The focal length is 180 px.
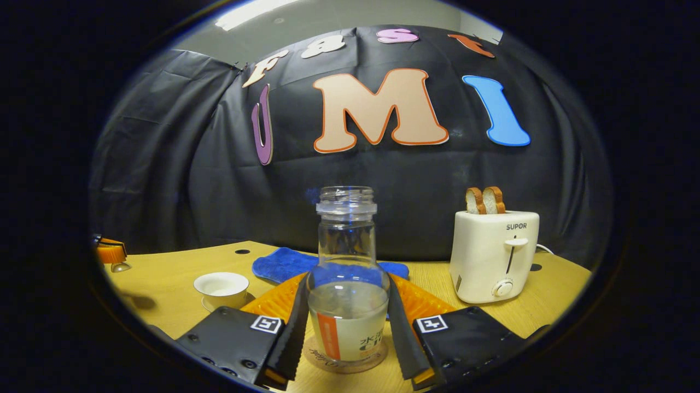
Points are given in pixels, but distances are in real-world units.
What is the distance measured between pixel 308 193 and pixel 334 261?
455 mm

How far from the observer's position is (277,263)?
0.364 metres

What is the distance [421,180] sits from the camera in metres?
0.424

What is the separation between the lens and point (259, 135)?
565mm

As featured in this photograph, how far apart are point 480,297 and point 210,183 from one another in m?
1.046

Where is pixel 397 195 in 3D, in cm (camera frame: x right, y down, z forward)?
(12.5, -1.8, 45.0)

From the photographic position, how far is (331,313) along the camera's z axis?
97 mm

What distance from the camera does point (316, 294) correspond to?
10.6 cm

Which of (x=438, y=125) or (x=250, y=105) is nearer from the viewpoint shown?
(x=438, y=125)

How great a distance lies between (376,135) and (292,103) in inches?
14.45

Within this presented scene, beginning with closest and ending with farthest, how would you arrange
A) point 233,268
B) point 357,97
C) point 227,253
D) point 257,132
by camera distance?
point 233,268 < point 357,97 < point 227,253 < point 257,132

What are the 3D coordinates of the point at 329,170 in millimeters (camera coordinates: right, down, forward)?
(-63, -108, 509)

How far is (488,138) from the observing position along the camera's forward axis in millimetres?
341

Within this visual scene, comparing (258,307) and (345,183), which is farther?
(345,183)

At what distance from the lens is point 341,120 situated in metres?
0.466

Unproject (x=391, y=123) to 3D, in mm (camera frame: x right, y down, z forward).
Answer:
(113, -243, 425)

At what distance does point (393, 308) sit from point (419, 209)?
376mm

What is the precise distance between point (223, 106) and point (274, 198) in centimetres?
75.6

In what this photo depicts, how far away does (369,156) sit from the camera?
0.460m

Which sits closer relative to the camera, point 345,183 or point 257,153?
point 345,183

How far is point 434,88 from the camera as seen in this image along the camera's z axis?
37.5cm

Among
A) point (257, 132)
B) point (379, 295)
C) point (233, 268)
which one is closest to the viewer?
point (379, 295)

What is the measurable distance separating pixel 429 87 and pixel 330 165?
425 mm
